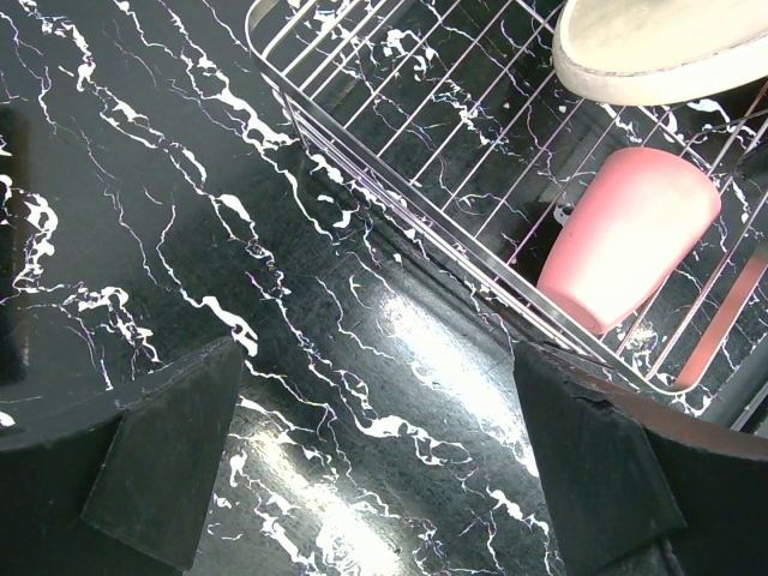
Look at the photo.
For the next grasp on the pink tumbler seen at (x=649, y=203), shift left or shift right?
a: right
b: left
a
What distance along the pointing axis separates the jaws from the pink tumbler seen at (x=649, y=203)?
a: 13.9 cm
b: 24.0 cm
a
